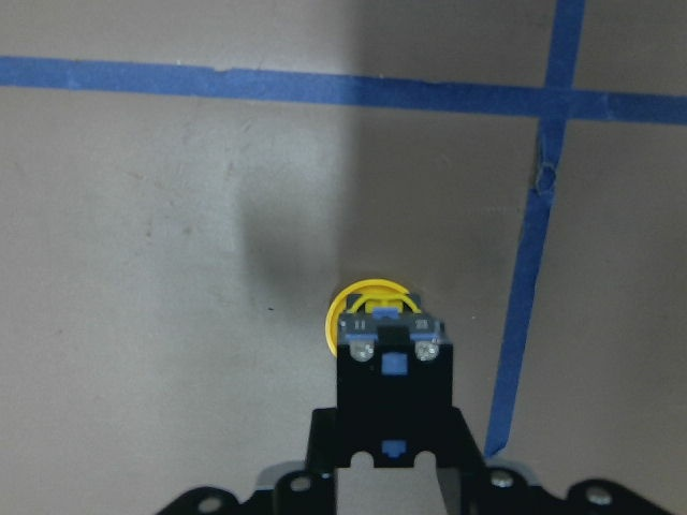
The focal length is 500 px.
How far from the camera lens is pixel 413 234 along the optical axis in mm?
192

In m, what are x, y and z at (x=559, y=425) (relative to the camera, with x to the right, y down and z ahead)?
(0.094, 0.074, 0.220)

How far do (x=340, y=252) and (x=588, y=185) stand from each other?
0.097 m

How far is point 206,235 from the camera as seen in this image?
19.1 cm

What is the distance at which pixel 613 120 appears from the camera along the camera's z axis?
18.0 cm

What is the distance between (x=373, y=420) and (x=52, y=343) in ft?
0.471

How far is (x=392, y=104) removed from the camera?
6.97 inches

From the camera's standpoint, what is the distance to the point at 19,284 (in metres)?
0.196

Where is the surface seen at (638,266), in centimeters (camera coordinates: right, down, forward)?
(11.6, 0.3, 19.8)

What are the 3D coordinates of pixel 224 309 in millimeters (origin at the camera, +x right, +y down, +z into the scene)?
(-49, 20, 200)

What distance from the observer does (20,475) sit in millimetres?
223

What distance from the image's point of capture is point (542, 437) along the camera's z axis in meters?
0.222

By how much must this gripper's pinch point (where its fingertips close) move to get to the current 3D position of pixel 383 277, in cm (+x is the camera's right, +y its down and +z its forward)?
(0.2, -5.0, 3.7)

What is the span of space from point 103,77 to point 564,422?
0.230 m

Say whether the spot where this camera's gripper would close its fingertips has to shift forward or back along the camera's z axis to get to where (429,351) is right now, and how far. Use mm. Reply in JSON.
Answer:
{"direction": "back", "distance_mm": 20}

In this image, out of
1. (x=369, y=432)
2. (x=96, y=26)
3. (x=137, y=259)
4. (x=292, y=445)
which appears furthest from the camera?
(x=292, y=445)

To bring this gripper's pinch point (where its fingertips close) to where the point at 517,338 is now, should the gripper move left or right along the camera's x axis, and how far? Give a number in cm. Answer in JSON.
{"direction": "right", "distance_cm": 5.9}

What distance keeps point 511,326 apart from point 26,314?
0.197m

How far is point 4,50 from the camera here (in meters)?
0.169

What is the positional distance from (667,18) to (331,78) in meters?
0.117

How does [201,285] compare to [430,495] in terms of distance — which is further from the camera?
[430,495]

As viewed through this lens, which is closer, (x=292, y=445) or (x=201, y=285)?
(x=201, y=285)

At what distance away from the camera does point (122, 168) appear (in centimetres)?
18.2

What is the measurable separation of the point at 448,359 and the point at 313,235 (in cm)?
7.5

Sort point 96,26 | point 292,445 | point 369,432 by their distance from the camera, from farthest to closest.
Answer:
point 292,445, point 96,26, point 369,432

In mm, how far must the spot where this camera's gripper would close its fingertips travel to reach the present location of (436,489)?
89

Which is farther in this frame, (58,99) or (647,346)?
(647,346)
